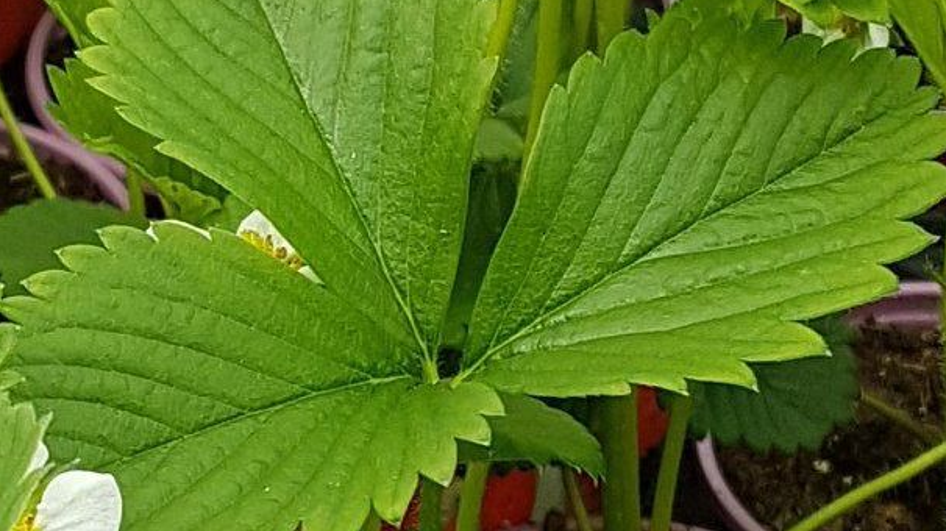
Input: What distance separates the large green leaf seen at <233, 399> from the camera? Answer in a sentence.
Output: That's 18.6 inches.
